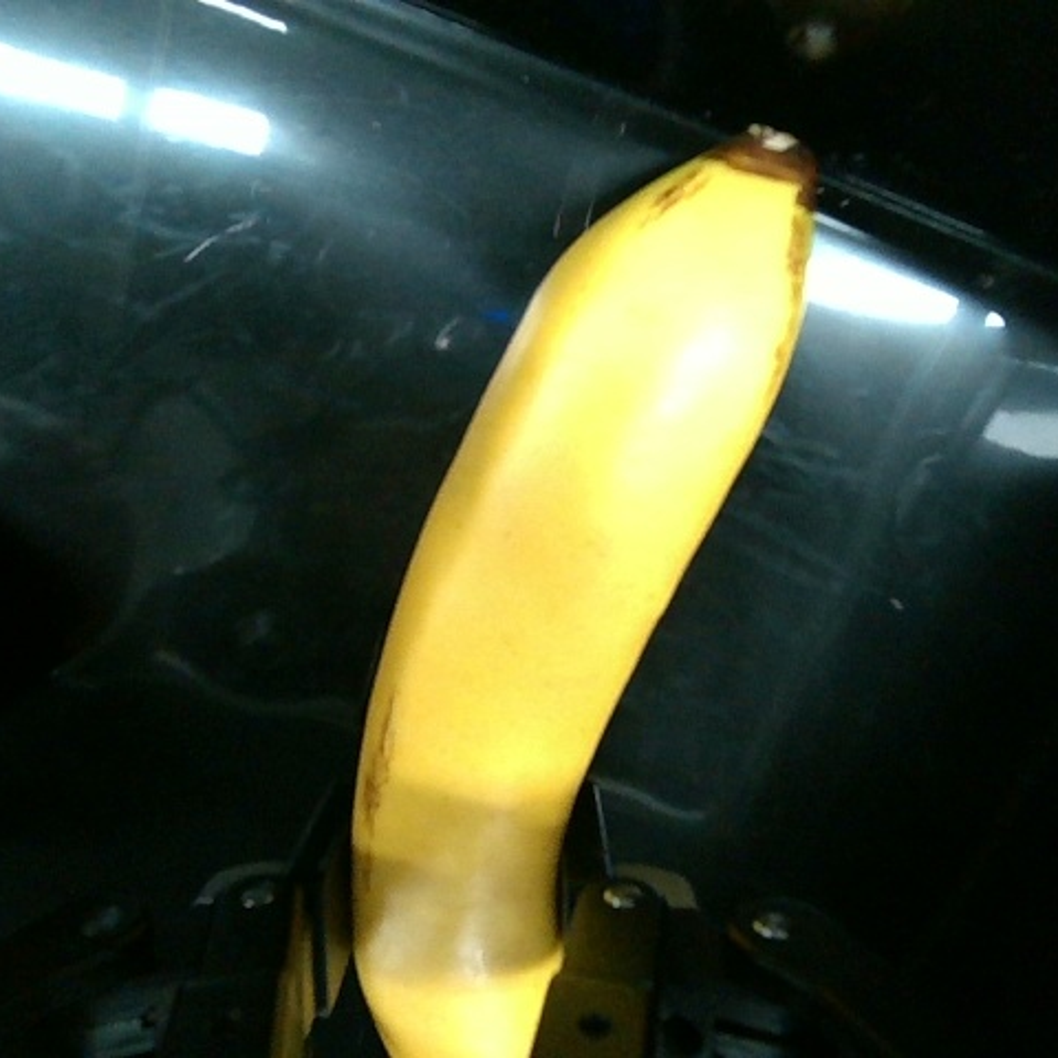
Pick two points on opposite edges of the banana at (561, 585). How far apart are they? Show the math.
True span ≈ 3.5 cm
Opposite edges: (421, 532), (656, 621)
Span in pixels = √((656 - 421)² + (621 - 532)²) = 251 px
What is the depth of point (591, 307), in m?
0.108
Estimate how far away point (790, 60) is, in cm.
13.0
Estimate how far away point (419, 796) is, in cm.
12.3
